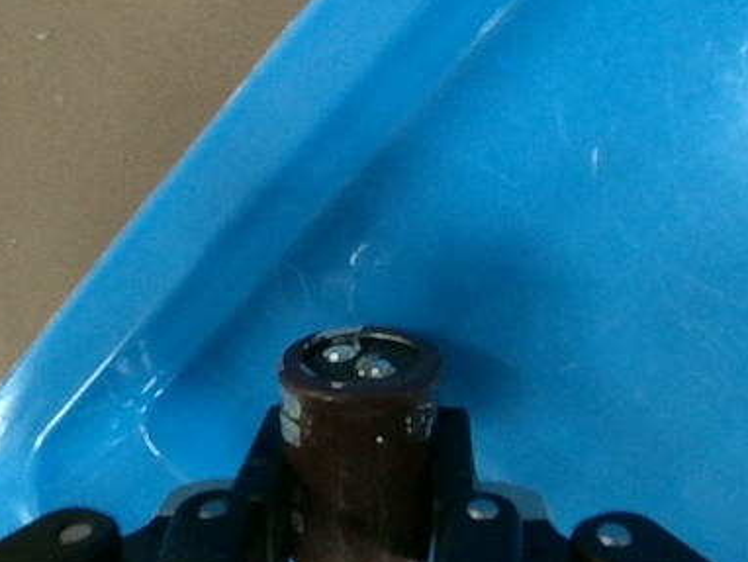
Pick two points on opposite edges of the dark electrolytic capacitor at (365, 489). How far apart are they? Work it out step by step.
True size ≈ 2.3 cm
Opposite edges: (298, 489), (429, 489)
Size in pixels = 429 - 298 = 131 px
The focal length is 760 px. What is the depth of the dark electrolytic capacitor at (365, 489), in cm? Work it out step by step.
Distance = focal length · true size / size in pixels = 760 · 2.3 / 131 = 13.3 cm
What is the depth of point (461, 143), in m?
0.146
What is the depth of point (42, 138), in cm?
16.6
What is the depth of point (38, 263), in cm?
17.5
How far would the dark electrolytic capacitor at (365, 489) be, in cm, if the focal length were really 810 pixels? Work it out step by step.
Distance = focal length · true size / size in pixels = 810 · 2.3 / 131 = 14.2 cm
